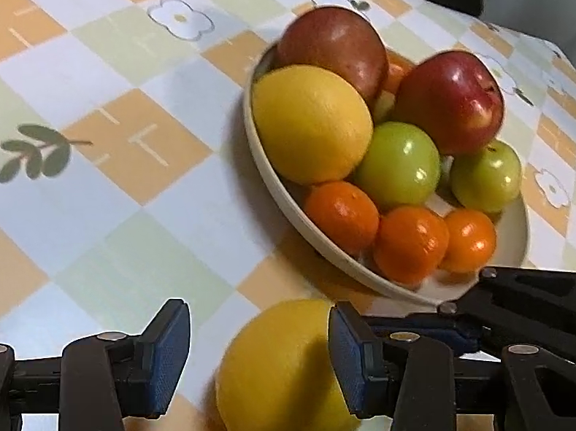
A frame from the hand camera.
Input: If this photo were rotated 90 degrees counterclockwise, would the lemon at (313, 124) end up above or below the big red apple at (447, 94)?
1. above
2. below
Output: 2
Input: If a cursor moved straight across the picture from left to right, would it pass the big red apple at (447, 94) before the lemon at (313, 124)?
1. yes
2. no
Output: 2
